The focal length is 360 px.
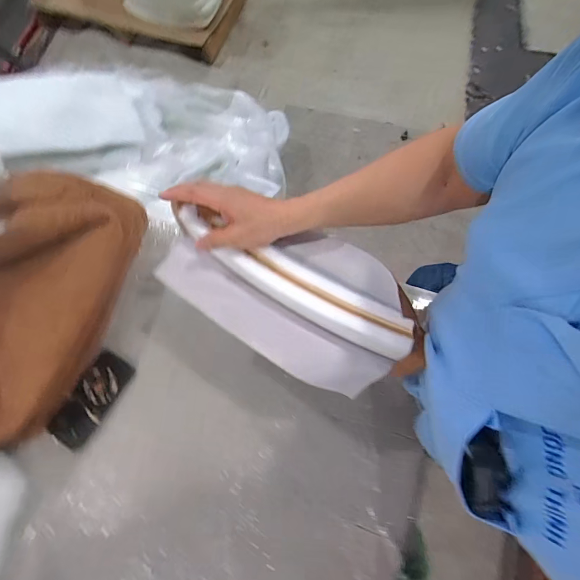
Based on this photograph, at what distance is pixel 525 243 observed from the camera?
0.27 metres

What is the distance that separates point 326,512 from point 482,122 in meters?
0.59

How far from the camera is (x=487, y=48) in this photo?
165.8cm

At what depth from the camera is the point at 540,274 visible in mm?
249

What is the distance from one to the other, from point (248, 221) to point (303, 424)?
1.197ft

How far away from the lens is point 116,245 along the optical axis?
0.65 m

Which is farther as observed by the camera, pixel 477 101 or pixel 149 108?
pixel 477 101

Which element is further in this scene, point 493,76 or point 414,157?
point 493,76

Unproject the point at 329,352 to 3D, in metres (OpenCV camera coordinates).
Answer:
(0.054, 0.085, 0.494)

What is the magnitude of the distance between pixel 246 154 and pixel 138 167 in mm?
366

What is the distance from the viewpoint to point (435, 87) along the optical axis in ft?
5.77

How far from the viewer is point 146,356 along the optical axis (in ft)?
2.22

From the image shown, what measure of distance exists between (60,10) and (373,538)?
2551 mm

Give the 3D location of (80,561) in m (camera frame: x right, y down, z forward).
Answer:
(-0.339, 0.440, 0.586)

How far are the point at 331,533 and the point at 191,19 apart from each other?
2.10m

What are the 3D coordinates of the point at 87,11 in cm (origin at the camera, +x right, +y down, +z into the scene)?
(-104.3, -142.9, 185.6)

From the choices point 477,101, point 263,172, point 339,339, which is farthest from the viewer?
point 477,101

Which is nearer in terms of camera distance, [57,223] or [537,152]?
[537,152]

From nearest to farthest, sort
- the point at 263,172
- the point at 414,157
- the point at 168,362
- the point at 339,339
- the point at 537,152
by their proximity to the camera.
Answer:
1. the point at 537,152
2. the point at 414,157
3. the point at 339,339
4. the point at 168,362
5. the point at 263,172

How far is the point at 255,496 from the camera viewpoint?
1.938 ft

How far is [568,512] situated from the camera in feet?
0.72

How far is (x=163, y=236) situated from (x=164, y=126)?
2.711 ft

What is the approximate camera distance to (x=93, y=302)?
2.071ft
